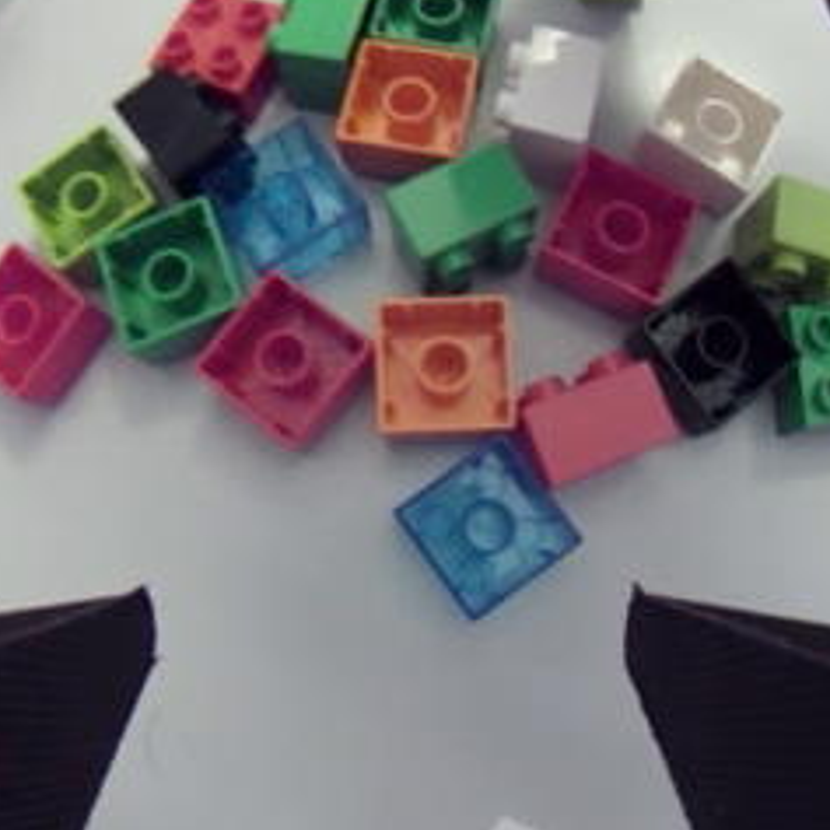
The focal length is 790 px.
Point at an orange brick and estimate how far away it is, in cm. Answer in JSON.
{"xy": [446, 337], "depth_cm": 18.3}
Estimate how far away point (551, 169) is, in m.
0.196
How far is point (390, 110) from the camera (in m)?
0.198
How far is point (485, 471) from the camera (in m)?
0.181
